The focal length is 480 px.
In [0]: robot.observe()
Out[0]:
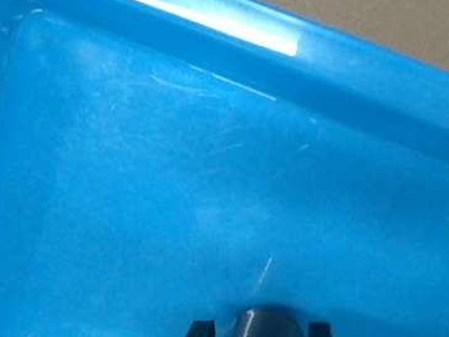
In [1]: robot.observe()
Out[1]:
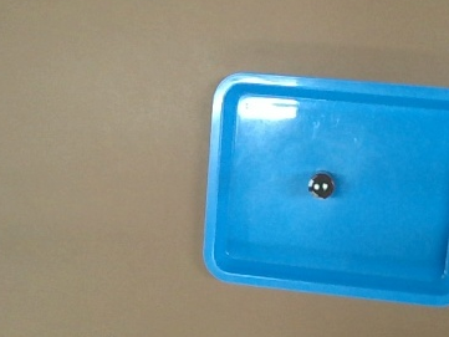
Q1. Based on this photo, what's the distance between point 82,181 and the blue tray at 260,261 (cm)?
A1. 26.3 centimetres.

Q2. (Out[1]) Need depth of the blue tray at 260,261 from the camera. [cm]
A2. 63.3 centimetres.

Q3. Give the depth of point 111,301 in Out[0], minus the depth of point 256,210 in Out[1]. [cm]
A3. -44.2 centimetres.

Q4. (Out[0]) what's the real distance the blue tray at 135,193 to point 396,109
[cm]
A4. 9.7 centimetres.

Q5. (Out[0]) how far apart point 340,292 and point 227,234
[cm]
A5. 4.6 centimetres.

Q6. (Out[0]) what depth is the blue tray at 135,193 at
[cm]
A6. 17.9 centimetres.

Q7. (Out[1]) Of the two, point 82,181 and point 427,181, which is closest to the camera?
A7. Point 427,181.

